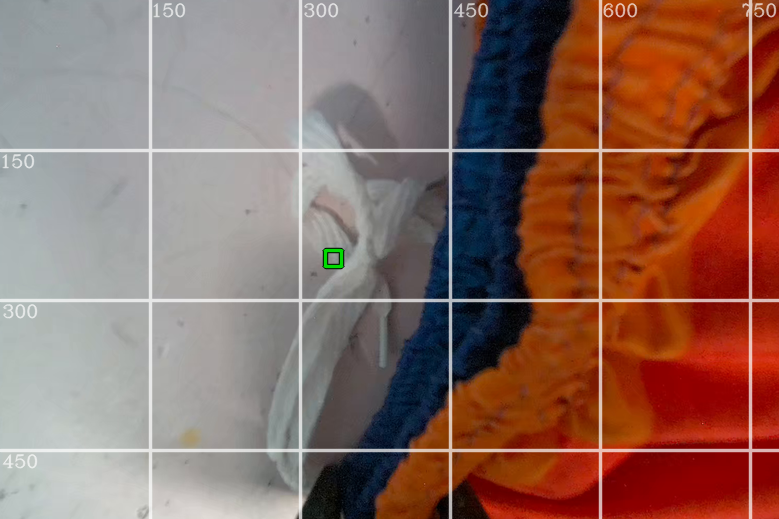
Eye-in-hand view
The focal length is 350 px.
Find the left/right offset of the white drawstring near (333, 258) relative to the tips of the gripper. Close to 13 millimeters to the left.
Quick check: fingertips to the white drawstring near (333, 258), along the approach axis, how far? Something like 15 millimeters.
